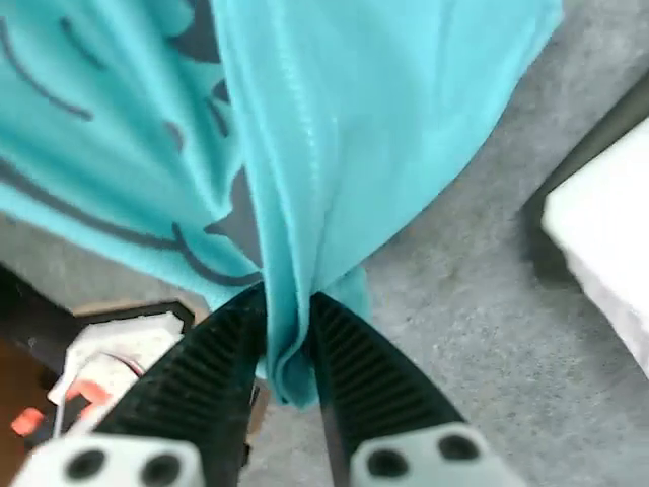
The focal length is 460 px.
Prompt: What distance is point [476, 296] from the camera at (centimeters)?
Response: 23.7cm.

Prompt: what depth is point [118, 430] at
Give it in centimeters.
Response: 8.0cm.

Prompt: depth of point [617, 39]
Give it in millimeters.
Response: 183mm.

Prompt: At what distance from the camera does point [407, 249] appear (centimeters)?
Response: 22.6cm.

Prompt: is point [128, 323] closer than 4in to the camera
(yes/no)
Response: No.

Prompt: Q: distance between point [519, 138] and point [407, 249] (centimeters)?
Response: 7.0cm.

